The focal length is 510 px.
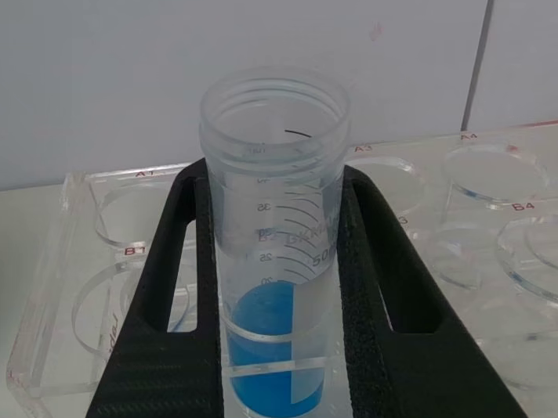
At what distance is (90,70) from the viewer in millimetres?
250

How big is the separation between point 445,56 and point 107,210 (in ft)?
0.66

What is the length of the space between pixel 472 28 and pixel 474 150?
6.6 cm

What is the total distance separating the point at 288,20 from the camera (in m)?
0.25

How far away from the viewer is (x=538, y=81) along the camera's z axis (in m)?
0.30

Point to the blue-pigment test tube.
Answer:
(273, 258)

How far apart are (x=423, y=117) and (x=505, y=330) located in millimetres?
129

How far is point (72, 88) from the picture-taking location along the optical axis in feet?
0.84

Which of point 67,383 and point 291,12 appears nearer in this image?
point 67,383

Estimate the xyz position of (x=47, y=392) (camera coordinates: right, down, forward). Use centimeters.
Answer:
(-9.9, 7.8, 20.8)

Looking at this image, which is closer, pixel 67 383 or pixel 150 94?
pixel 67 383

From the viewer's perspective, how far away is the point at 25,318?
0.783ft

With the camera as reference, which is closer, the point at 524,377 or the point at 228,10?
the point at 524,377

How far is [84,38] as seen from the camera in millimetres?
239

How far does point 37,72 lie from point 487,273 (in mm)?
238

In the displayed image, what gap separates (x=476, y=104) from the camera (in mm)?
299

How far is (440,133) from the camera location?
0.30 m

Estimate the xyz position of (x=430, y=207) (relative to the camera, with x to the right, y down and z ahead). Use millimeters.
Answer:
(75, -1, 261)
